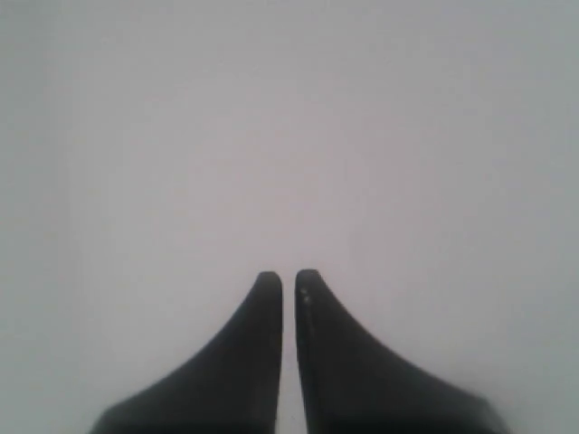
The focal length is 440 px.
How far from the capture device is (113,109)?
1.098ft

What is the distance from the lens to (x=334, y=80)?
31.4 cm

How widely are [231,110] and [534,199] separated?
0.22 meters

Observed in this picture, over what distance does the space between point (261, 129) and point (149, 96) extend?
8.8 centimetres

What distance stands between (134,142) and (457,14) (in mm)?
245

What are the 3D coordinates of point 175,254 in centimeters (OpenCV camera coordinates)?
(-8.3, 4.2, 32.7)

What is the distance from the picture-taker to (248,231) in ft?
1.05

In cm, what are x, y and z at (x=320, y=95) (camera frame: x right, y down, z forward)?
(2.3, -7.2, 31.5)

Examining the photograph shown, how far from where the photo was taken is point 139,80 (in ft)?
1.09

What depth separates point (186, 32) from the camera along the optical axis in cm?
32.8

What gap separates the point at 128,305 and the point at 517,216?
282 millimetres

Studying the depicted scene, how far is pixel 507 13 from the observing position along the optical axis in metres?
0.30

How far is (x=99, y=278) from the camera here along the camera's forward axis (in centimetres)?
33.4

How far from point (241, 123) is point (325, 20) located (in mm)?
93

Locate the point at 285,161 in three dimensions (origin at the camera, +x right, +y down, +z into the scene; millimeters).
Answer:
(-2, -25, 318)

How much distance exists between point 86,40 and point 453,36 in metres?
0.27

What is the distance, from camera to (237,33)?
0.32m

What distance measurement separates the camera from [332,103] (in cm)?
31.4
